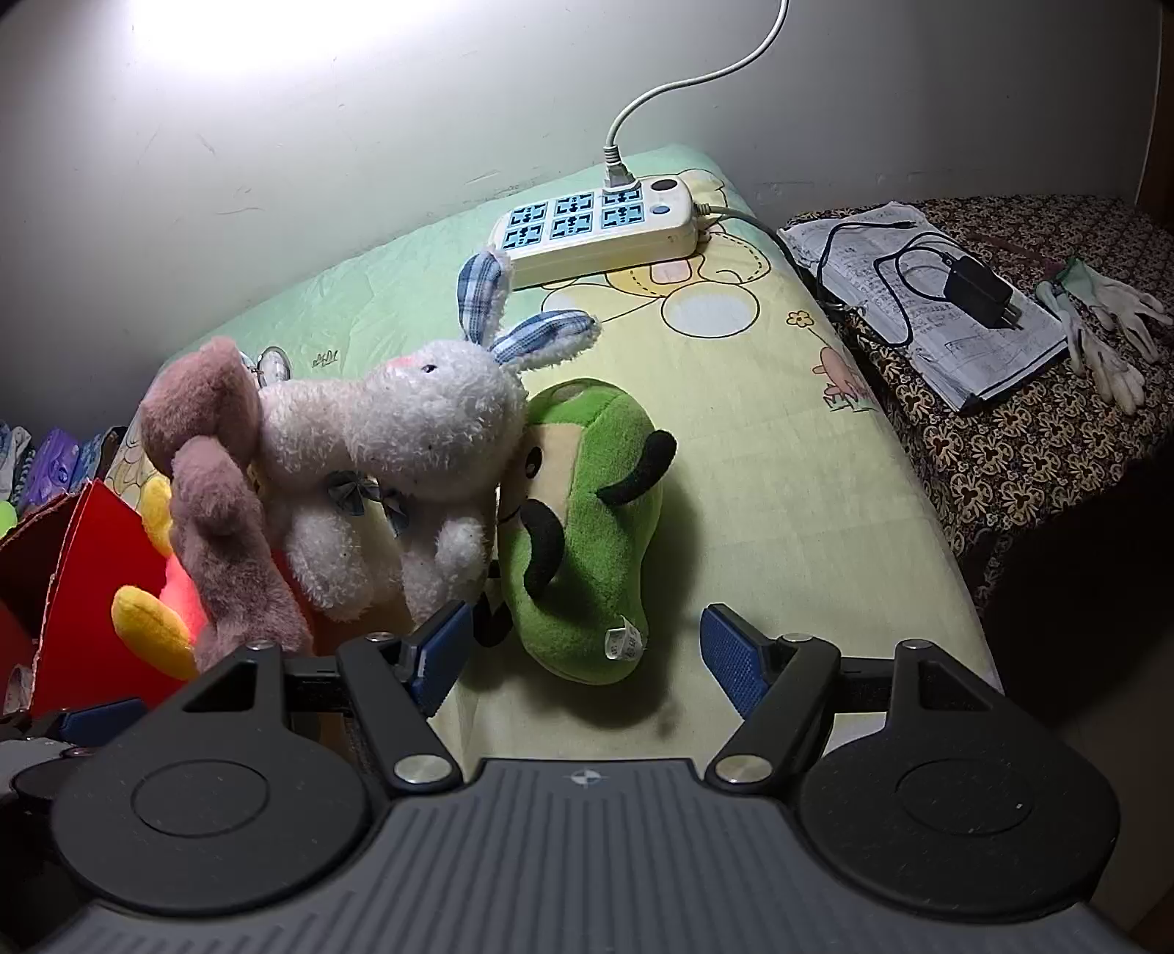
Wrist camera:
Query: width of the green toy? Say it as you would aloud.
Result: Sixty-three millimetres
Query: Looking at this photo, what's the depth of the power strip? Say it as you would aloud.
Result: Three hundred ninety-eight millimetres
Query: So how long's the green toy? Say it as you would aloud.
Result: One hundred twenty-eight millimetres
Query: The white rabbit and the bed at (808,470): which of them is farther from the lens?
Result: The bed
